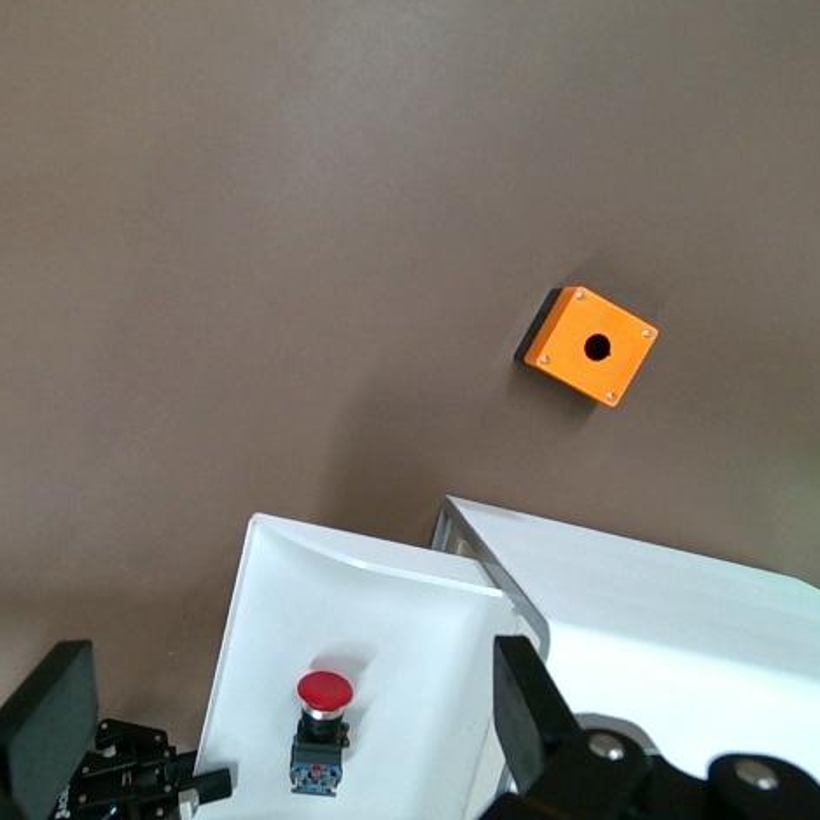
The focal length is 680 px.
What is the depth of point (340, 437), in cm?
61.1
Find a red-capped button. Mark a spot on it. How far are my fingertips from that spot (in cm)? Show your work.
Where the fingertips would meet: at (293, 649), depth ≈ 16.4 cm
Red-capped button: at (324, 689), depth ≈ 46.0 cm
Ahead = object depth − fingertip depth = 46.0 − 16.4 = 29.6 cm
Right of the fingertips ≈ 0.2 cm
Down from the fingertips ≈ 13.6 cm
Straight-line distance = √(ahead² + right² + down²) = √(29.6² + 0.2² + 13.6²) = 32.6 cm
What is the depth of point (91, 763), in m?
0.475
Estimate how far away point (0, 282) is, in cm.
57.9
